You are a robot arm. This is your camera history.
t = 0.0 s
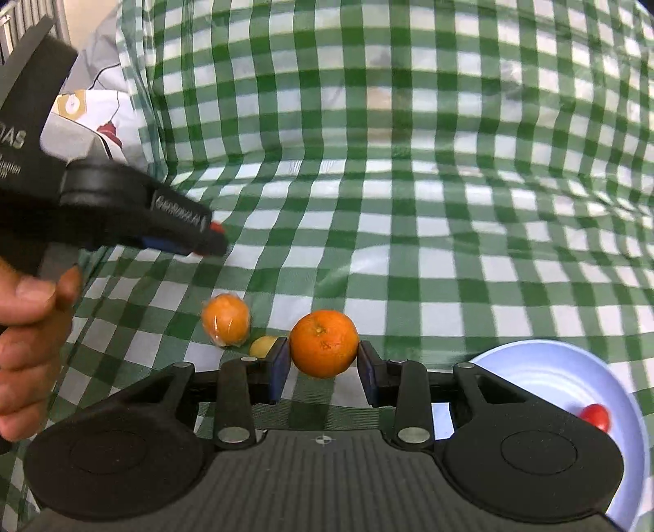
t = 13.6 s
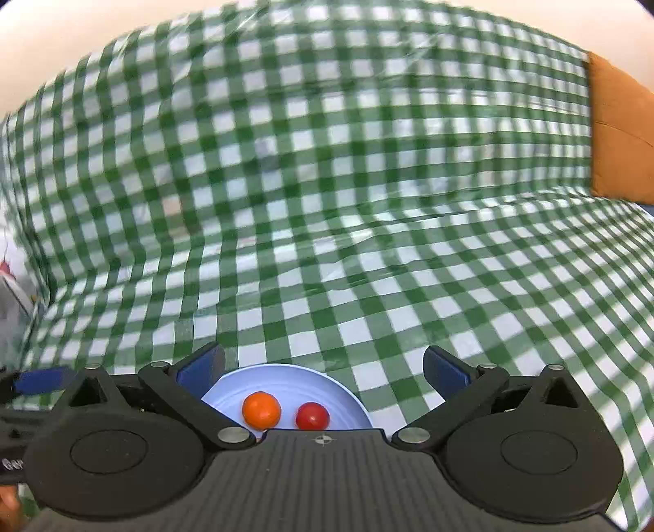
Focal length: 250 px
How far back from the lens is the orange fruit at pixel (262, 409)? 0.234 m.
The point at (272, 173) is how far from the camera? 0.419 m.
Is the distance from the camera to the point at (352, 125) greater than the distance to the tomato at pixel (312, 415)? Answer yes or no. Yes.
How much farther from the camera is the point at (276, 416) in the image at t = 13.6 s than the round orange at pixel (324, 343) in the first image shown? 0.113 m.
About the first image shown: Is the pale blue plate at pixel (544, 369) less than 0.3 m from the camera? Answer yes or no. Yes.
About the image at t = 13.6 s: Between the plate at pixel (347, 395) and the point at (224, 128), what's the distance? 0.390 m.
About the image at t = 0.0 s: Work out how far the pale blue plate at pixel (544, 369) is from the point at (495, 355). 0.041 m.
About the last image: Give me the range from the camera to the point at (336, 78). 0.364 m.
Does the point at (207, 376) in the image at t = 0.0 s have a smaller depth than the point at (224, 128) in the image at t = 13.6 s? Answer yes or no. Yes.
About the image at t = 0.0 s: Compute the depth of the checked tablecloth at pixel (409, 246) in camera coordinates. 0.247 m.
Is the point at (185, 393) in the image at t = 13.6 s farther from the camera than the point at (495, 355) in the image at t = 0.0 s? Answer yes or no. No.
